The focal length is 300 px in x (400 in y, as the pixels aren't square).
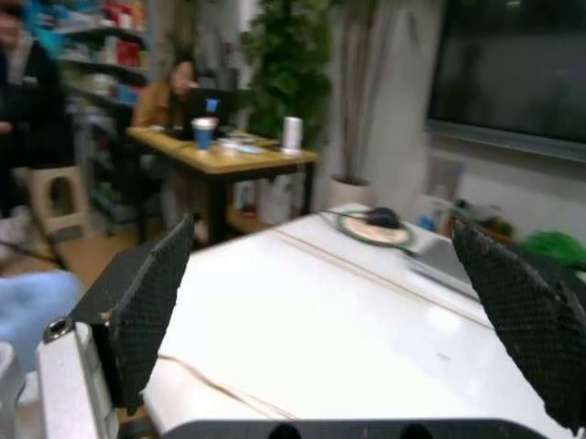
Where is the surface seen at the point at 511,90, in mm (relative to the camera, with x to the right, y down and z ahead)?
(1429, -644, 1905)

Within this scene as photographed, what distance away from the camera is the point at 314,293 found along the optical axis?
53.6 centimetres

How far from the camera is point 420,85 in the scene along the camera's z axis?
2371 mm

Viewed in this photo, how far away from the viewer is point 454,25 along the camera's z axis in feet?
6.808

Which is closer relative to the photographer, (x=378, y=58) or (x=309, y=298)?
(x=309, y=298)

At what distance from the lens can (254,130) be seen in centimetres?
284.5

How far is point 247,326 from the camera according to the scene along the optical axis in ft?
1.456

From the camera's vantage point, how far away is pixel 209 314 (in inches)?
18.02

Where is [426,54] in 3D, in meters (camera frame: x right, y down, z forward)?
(1.058, -0.985, 2.304)

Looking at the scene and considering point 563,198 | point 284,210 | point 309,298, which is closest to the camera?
point 309,298

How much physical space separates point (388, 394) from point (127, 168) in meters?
2.118

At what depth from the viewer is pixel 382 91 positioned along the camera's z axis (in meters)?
2.606

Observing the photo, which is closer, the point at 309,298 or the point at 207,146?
the point at 309,298

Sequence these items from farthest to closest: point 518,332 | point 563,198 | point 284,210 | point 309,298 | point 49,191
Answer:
point 284,210 > point 49,191 > point 563,198 > point 309,298 > point 518,332

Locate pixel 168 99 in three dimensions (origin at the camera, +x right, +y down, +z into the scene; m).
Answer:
(-0.885, -0.673, 2.152)

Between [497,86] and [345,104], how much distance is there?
1059 millimetres

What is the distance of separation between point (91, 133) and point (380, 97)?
107.24 inches

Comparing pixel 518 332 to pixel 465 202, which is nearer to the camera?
pixel 518 332

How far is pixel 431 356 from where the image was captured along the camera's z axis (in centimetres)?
43.1

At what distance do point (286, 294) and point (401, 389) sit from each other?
0.717 feet

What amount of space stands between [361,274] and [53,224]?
8.467 ft

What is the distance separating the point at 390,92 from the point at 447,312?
2.315m

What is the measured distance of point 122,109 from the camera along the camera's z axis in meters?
2.290
